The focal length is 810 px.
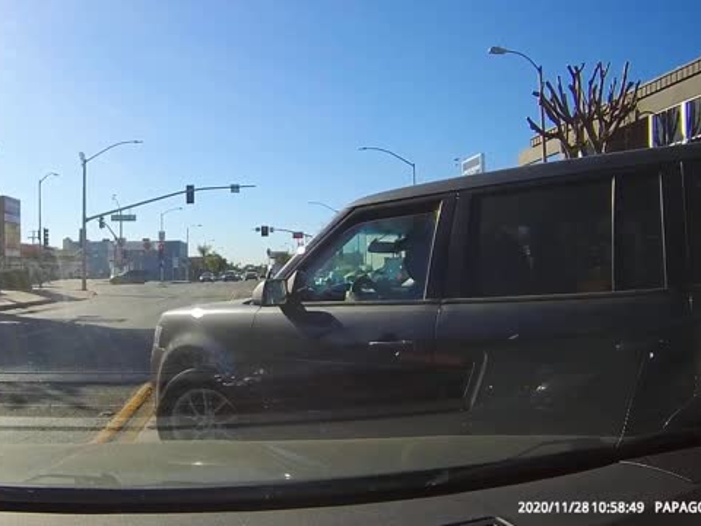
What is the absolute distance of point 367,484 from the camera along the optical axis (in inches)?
107

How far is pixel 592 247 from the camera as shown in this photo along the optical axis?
150 inches

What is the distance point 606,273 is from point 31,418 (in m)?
5.16

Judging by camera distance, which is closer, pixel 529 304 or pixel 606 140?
pixel 529 304

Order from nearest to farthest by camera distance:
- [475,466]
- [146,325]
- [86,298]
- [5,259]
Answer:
[475,466]
[146,325]
[86,298]
[5,259]

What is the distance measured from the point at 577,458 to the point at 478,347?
96 cm

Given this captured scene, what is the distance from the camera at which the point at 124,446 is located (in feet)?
12.1

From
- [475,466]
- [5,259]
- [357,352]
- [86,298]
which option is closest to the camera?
[475,466]

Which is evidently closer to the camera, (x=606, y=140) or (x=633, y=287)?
(x=633, y=287)

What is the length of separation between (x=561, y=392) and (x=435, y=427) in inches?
24.8

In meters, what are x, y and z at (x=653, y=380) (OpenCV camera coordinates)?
(1.27, 0.49, 3.41)

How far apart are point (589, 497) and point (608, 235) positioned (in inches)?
61.5

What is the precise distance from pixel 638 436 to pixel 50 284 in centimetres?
6484

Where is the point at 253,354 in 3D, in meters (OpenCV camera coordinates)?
(-0.57, 0.53, 4.70)

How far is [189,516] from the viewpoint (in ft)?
8.36

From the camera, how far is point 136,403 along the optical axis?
758 centimetres

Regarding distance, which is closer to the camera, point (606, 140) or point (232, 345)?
point (232, 345)

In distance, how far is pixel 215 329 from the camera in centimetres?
500

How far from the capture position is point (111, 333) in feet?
58.2

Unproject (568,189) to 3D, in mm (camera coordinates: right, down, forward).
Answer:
(1055, -356, 3919)

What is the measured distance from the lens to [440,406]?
3.92 metres

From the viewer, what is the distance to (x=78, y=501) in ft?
8.72

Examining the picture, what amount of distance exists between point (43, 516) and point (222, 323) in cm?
245
